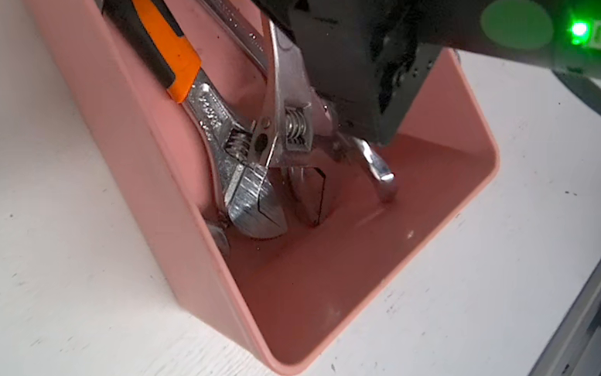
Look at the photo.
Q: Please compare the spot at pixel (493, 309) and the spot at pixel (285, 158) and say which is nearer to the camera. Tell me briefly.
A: The spot at pixel (285, 158) is closer to the camera.
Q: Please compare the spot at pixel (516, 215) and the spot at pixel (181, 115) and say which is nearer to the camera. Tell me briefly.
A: The spot at pixel (181, 115) is closer to the camera.
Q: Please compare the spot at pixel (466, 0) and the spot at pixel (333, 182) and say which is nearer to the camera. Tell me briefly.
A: The spot at pixel (466, 0) is closer to the camera.
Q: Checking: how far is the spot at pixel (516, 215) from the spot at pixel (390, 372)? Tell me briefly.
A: I'd say 15.7cm.
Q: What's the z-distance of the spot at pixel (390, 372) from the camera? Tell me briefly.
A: I'd estimate 32.7cm.
